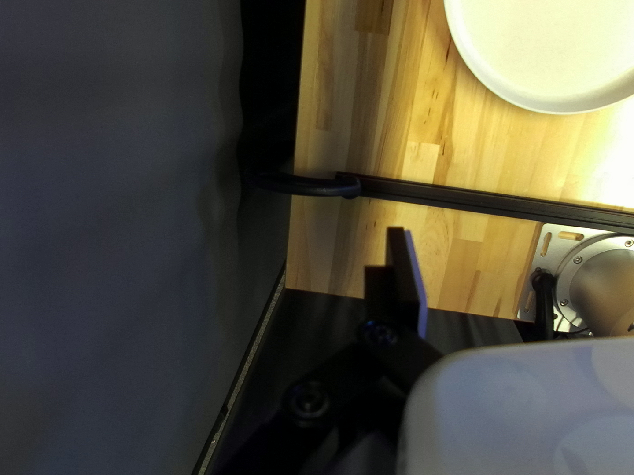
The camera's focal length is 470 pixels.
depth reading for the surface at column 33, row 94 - 29 cm
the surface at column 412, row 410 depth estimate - 7 cm
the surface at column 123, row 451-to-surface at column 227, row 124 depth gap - 11 cm
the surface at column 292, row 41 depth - 53 cm
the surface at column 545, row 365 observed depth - 7 cm
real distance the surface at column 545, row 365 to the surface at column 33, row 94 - 32 cm
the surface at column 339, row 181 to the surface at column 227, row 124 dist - 17 cm
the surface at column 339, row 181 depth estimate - 48 cm
